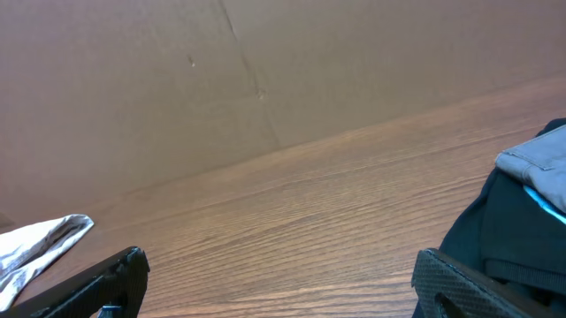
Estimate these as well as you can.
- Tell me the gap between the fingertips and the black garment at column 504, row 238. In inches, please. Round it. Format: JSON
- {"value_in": 10}
